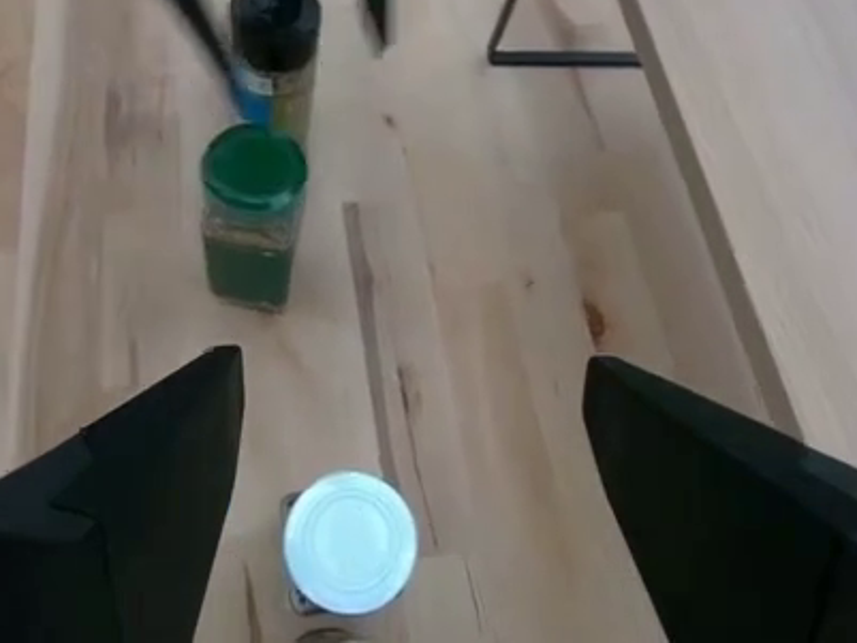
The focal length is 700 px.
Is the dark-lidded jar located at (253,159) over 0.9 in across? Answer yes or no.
yes
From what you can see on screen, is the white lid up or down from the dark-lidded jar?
down
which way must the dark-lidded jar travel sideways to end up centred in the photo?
right
